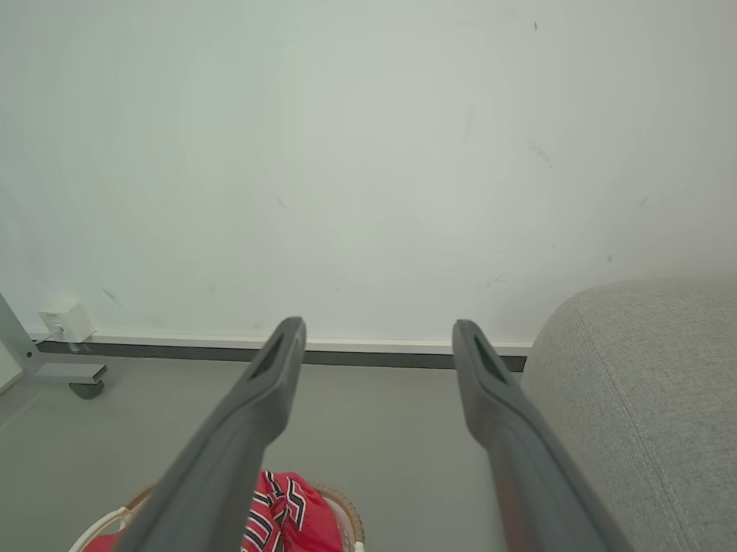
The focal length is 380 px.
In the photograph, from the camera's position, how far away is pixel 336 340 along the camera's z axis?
805 mm

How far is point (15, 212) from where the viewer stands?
2.652 ft

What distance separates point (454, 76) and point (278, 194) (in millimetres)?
337

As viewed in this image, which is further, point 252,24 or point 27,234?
point 27,234

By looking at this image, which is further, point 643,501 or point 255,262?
point 255,262

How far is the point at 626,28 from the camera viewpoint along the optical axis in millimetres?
467

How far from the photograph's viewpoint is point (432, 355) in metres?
0.767

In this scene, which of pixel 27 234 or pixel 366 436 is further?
pixel 27 234

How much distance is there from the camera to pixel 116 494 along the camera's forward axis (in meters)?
0.603

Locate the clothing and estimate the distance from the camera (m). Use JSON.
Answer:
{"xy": [285, 513], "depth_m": 0.391}

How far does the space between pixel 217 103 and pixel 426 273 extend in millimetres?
442

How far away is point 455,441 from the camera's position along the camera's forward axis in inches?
24.47

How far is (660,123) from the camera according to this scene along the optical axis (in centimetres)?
50.5

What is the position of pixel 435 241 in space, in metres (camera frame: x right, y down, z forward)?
(0.116, -0.059, 0.655)

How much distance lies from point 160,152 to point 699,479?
812mm

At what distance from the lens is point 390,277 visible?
706 mm

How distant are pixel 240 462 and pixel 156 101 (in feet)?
2.389

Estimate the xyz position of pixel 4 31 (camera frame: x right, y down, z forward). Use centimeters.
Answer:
(-60.4, -40.8, 62.8)
